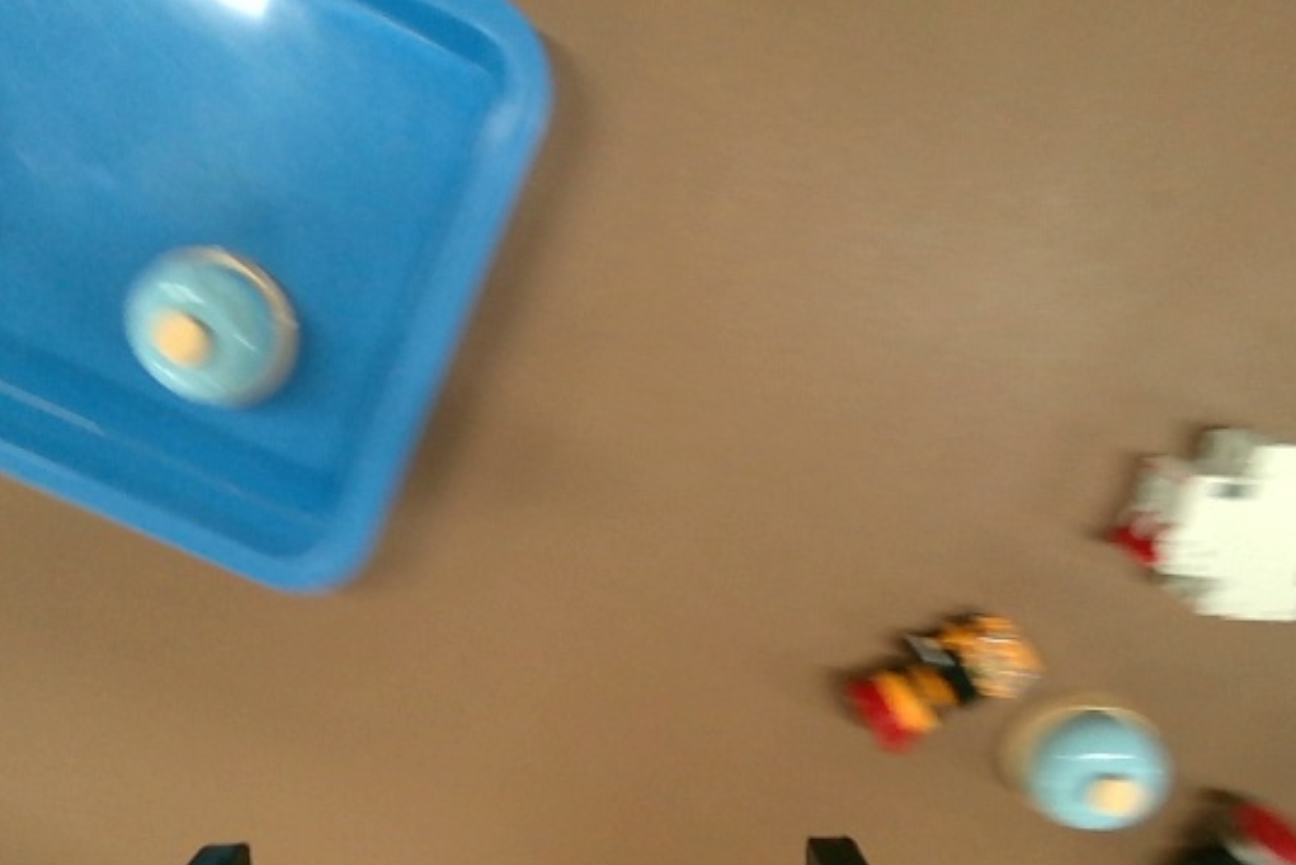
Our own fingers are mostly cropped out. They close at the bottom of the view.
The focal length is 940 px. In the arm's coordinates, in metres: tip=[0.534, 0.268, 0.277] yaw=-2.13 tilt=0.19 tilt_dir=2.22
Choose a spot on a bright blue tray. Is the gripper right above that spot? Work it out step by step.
Bright blue tray: at (308, 100)
Where the gripper would land: (602, 468)
Error right in the image ≈ -0.119 m
Error up in the image ≈ 0.159 m
Image right, in the arm's axes = (cos(yaw), sin(yaw)) = (cos(-2.13), sin(-2.13)) = (-0.531, -0.848)
Image up, in the arm's axes = (-sin(yaw), cos(yaw)) = (0.848, -0.531)
Move = error right × image right + error up × image up = -0.119 × (-0.531, -0.848) + 0.159 × (0.848, -0.531) = (0.198, 0.016) m
Target = tip + move = (0.534, 0.268) + (0.198, 0.016) = (0.732, 0.284) m
Distance to move = √(0.198² + 0.016²) = 0.199 m
Lined up (within 0.02 m)? 0.199 ≥ 0.02, so no
